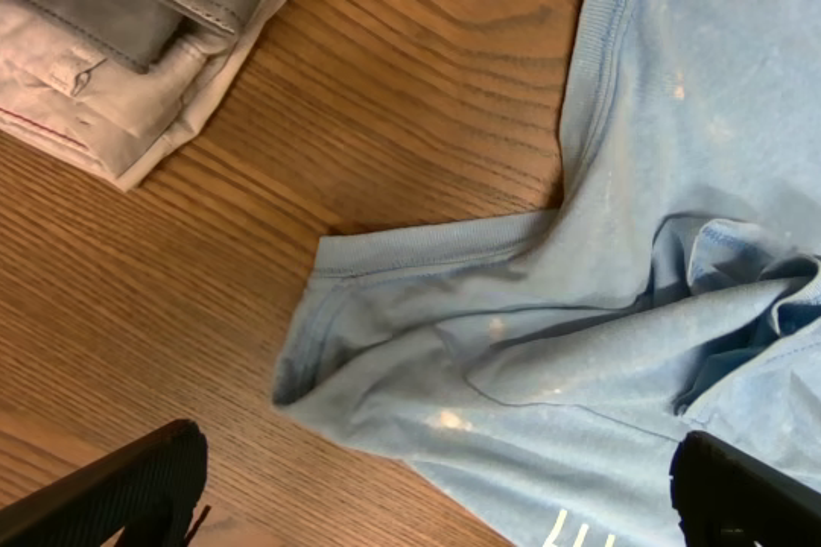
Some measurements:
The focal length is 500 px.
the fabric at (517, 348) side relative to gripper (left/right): right
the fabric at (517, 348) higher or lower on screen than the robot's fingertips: higher
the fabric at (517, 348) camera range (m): 0.22
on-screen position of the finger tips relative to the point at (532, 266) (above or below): below
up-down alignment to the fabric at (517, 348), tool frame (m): down: 0.05
